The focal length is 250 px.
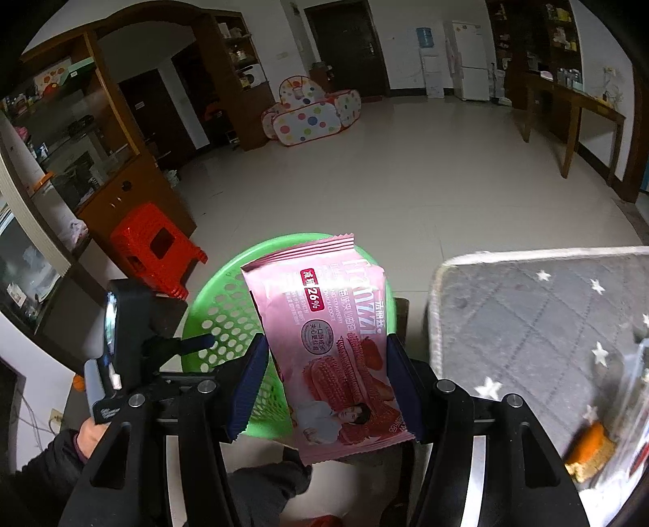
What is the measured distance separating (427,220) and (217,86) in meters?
2.847

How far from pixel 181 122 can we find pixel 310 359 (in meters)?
4.899

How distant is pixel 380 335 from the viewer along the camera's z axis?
118 millimetres

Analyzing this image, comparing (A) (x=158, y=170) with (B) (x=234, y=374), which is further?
(A) (x=158, y=170)

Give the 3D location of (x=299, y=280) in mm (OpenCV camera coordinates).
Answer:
(-12, 2, 119)

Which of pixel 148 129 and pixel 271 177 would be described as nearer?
pixel 271 177

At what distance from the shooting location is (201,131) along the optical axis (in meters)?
3.494

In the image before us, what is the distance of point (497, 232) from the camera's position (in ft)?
3.562

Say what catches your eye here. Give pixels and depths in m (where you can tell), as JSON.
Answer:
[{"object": "floor", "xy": [405, 174], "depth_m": 1.603}, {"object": "worktop", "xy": [539, 324]}, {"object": "pink snack packet", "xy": [336, 352], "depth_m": 0.119}]

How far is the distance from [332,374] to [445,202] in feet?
4.845

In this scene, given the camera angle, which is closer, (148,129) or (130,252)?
(130,252)

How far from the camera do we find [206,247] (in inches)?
61.56

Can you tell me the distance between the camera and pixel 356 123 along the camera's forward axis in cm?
259.1

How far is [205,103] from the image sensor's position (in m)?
3.106

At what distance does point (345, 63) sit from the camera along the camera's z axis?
3.040 meters

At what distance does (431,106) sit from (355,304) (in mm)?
3834

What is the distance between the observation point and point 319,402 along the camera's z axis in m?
0.118

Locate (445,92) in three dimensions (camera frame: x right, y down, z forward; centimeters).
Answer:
(208.3, -316.4, 307.8)
